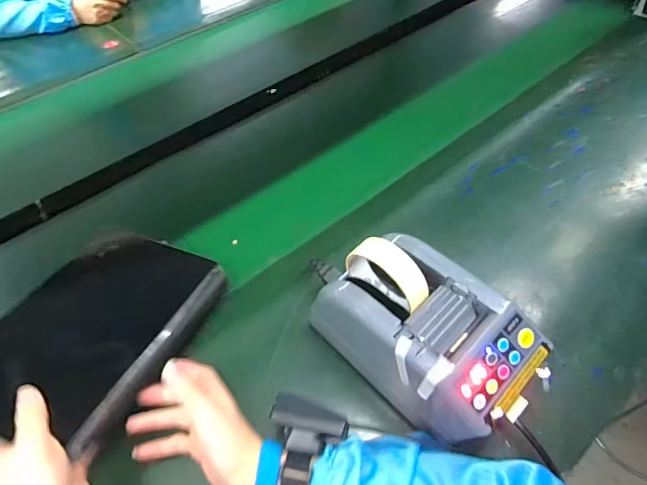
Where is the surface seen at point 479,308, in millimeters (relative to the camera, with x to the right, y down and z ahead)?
(143, 60, 393)

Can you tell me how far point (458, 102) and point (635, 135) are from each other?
288 mm

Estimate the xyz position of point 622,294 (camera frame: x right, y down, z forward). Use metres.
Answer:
(0.568, 0.100, 0.811)

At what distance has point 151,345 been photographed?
1.423 feet

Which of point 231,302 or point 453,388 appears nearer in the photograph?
point 453,388

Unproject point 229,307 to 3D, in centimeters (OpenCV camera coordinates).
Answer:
(-11.5, 7.9, 52.0)

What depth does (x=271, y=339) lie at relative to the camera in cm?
51.0

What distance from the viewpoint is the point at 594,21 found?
1.04 meters

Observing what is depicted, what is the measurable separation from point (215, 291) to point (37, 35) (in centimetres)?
94.9

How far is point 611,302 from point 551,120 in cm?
38.3

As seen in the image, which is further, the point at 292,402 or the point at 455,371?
the point at 292,402

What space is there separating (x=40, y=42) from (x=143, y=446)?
1.06 metres

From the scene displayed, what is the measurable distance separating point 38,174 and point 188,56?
405 millimetres

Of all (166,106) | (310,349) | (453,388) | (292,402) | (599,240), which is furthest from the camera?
(166,106)

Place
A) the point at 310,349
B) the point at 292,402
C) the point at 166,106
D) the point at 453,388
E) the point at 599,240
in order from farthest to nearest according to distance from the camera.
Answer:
the point at 166,106 → the point at 599,240 → the point at 310,349 → the point at 292,402 → the point at 453,388

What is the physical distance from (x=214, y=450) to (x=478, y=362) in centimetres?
23.4

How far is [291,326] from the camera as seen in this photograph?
20.07 inches

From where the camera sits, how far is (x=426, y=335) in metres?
0.38

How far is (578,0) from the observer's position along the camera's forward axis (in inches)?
42.78

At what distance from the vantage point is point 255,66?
3.514 ft

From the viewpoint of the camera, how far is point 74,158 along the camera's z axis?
839 mm

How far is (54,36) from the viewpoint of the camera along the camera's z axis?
3.410 feet
